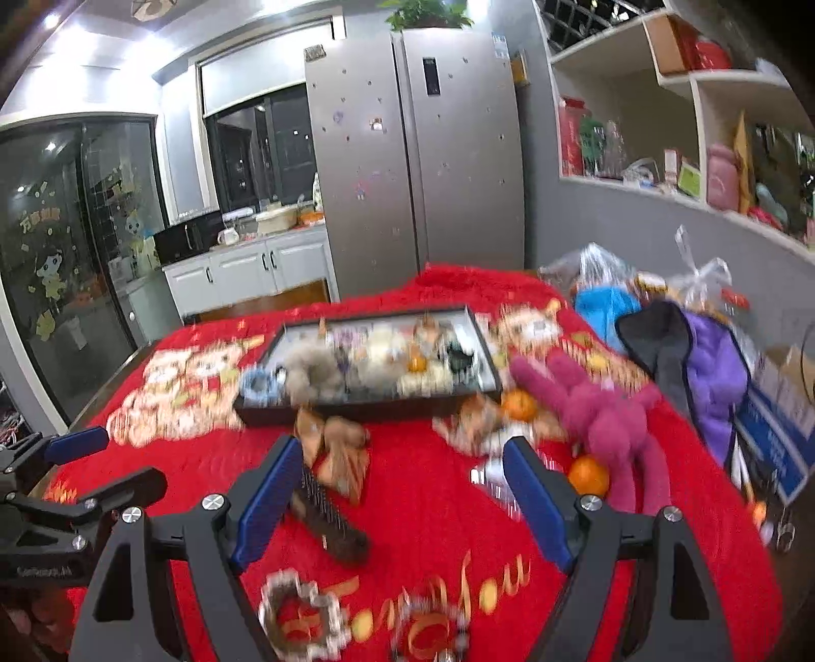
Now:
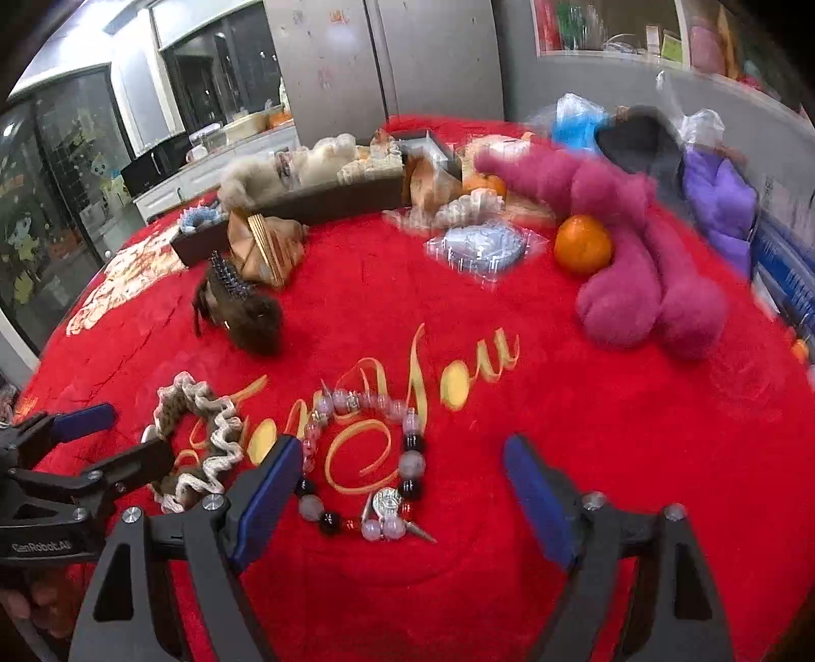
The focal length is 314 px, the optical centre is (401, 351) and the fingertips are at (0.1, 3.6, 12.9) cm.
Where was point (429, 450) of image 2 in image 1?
[472, 638]
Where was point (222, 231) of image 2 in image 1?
[289, 416]
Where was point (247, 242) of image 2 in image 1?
[317, 439]
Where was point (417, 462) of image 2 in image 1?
[465, 643]
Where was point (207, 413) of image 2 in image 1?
[319, 606]
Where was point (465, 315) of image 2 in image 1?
[497, 542]
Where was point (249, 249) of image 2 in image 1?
[319, 447]
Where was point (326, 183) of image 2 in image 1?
[387, 393]
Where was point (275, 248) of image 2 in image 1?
[350, 465]
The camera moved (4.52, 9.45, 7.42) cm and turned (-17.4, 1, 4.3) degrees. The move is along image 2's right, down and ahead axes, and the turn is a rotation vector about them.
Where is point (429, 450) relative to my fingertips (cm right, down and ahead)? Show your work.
Match in image 1: (472, 638)
Lens distortion: too large to triangulate
Depth: about 11.6 cm
Right of the camera: about 1.1 cm
Down from the camera: about 3.8 cm
Offset = (right, down, depth) - fingertips = (1.1, 3.8, 11.6) - (0.1, 3.6, 12.9) = (1.0, 0.2, -1.3) cm
Between the fingers? yes
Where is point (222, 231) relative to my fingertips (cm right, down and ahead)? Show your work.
Match in image 1: (289, 416)
Lens distortion: too large to triangulate
Depth: about 25.8 cm
Right of the camera: about -17.7 cm
Down from the camera: about -11.9 cm
Offset = (right, down, depth) - fingertips = (-17.7, -11.9, 25.8) - (0.1, 3.6, 12.9) = (-17.8, -15.5, 12.9) cm
Between the fingers? no
